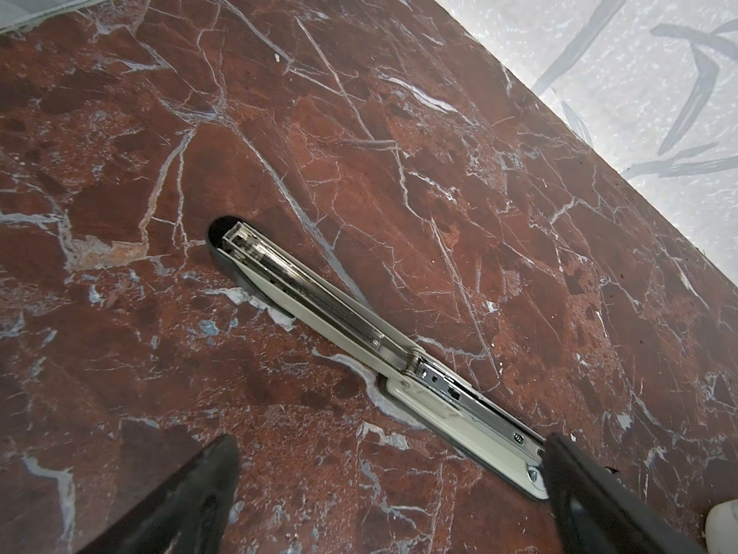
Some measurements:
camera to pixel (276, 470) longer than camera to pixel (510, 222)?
no
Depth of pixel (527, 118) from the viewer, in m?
roughly 0.415 m
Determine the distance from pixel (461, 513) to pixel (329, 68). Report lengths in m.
roughly 0.362 m
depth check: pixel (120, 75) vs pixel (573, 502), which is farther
pixel (120, 75)
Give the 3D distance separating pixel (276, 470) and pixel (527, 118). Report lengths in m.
roughly 0.473 m
